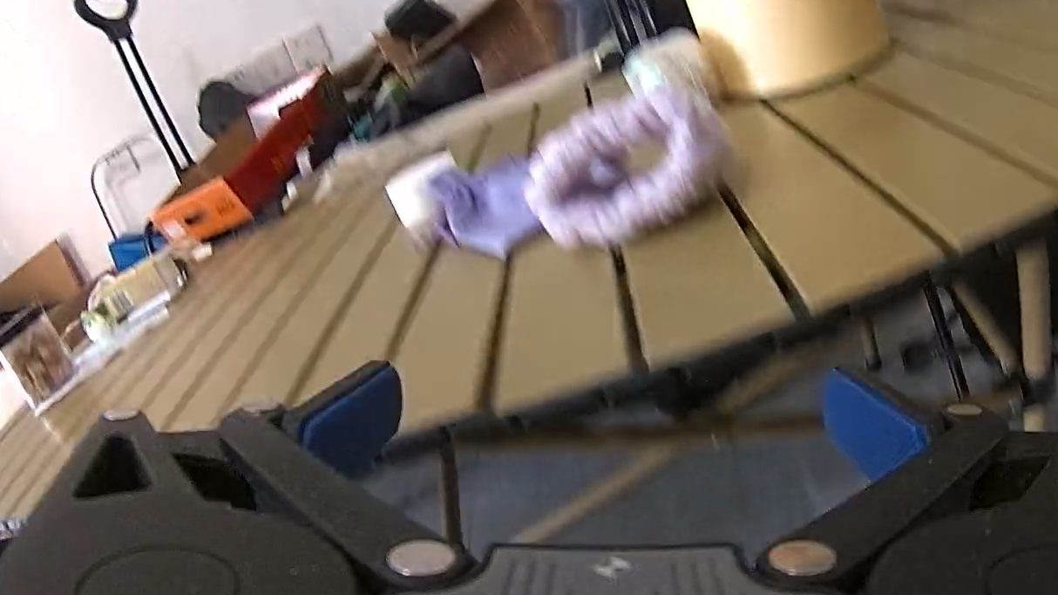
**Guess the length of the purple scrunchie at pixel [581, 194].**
10.1 cm

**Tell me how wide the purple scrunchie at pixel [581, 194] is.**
6.3 cm

